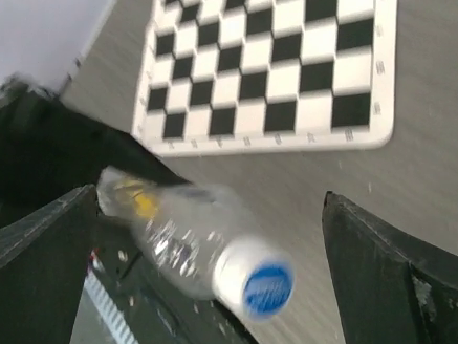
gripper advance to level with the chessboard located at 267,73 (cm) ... 28
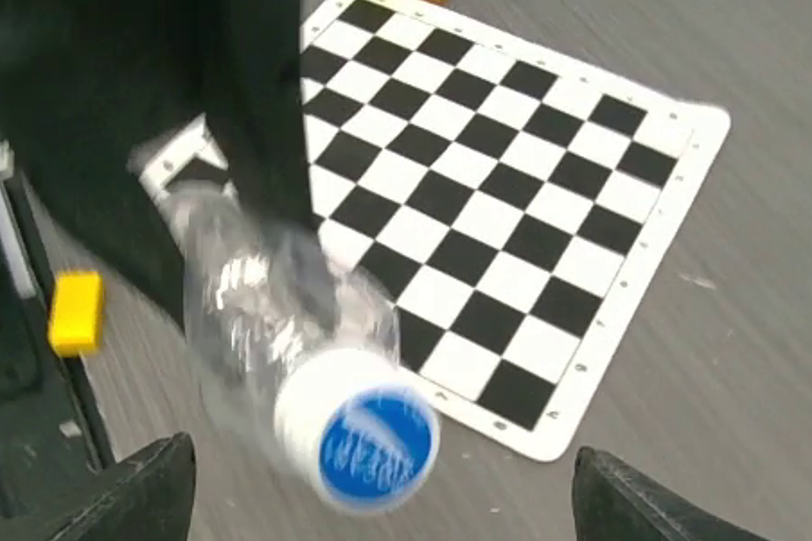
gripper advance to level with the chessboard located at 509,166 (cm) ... 38
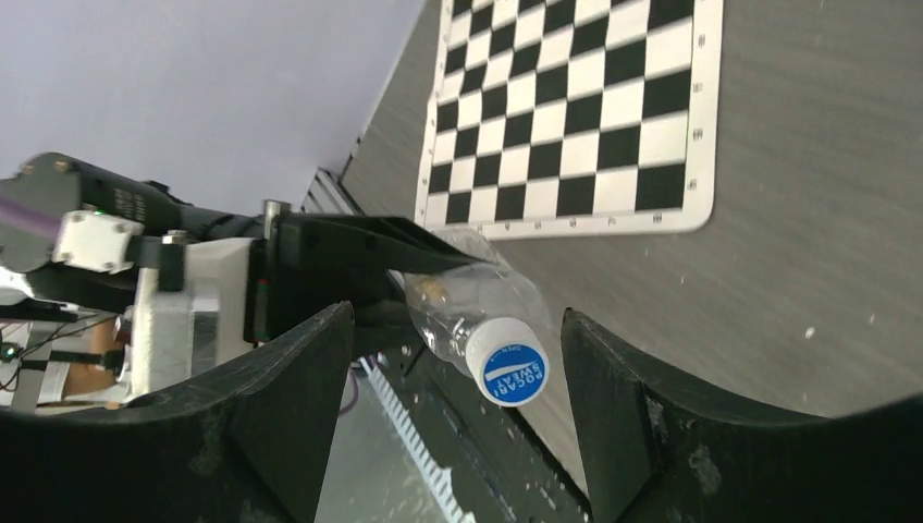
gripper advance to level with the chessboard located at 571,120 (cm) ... 28
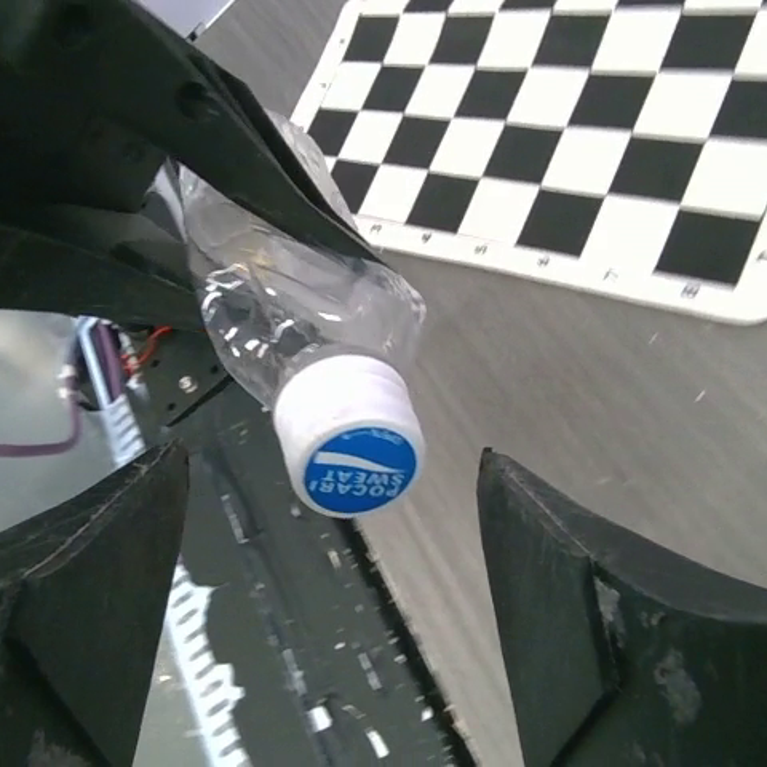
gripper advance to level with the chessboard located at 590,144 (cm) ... 25
